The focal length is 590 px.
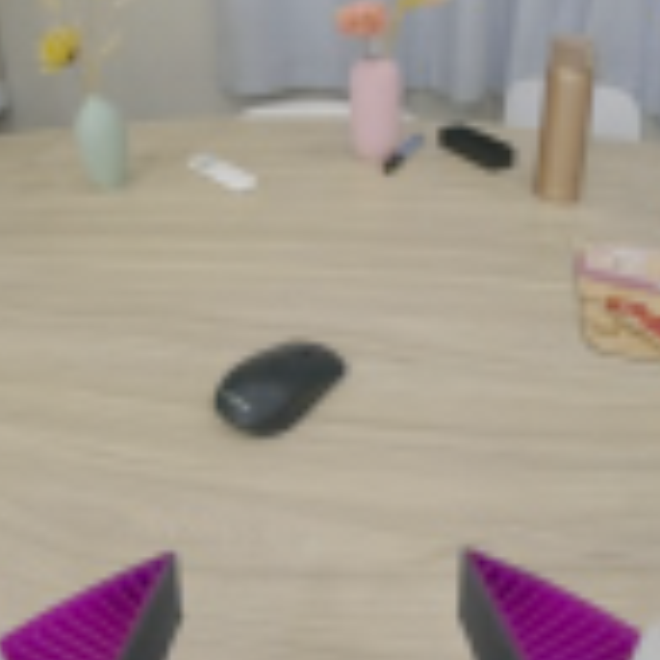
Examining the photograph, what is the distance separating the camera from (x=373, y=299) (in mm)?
550

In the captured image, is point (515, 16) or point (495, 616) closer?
point (495, 616)

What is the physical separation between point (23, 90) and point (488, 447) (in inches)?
62.68

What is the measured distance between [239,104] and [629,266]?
1.113 meters

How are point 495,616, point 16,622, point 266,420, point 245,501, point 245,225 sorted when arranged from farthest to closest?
point 245,225 > point 266,420 > point 245,501 > point 16,622 > point 495,616

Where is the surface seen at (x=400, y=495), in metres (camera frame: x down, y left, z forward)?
(0.108, -0.047, 0.376)

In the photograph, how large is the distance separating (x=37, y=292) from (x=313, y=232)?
313 millimetres

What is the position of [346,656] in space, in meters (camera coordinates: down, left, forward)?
(0.178, -0.010, 0.287)

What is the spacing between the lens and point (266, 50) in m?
1.265

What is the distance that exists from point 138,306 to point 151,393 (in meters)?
0.129

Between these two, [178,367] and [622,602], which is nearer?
[622,602]

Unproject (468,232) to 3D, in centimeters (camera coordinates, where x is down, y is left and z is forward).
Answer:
(-11.1, -15.7, 65.1)

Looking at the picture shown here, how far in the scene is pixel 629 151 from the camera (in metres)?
0.890

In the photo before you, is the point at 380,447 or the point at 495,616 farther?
the point at 380,447

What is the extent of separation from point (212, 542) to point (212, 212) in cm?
45.7

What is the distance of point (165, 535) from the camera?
13.78 inches

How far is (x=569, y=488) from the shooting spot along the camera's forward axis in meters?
0.372

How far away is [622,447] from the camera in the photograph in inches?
15.61

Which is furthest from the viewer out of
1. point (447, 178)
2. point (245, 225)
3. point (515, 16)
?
point (515, 16)

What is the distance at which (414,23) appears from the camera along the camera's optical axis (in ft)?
3.946

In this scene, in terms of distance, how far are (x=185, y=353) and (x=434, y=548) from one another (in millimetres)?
269

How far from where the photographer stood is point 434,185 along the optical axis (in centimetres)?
75.5

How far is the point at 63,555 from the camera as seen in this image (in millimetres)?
333
